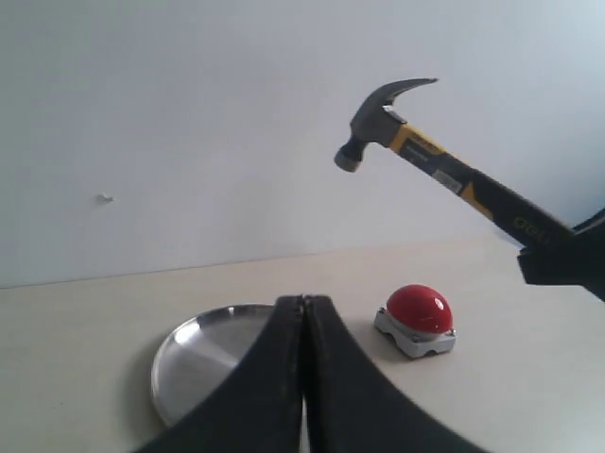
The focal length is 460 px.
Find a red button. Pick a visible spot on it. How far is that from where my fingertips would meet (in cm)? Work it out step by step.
Where the fingertips would meet: pixel (307, 329), depth ≈ 12.0 cm
Red button: pixel (417, 306), depth ≈ 63.9 cm
Forward = object depth - fingertip depth = 63.9 - 12.0 = 51.9 cm
Right of the fingertips ≈ 15.7 cm
Down from the fingertips ≈ 10.6 cm
Straight-line distance = √(forward² + right² + down²) = √(51.9² + 15.7² + 10.6²) = 55.2 cm
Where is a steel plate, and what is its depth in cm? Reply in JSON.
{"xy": [204, 348], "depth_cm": 56.6}
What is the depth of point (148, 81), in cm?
59.3
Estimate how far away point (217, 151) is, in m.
0.682
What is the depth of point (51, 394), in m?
0.471
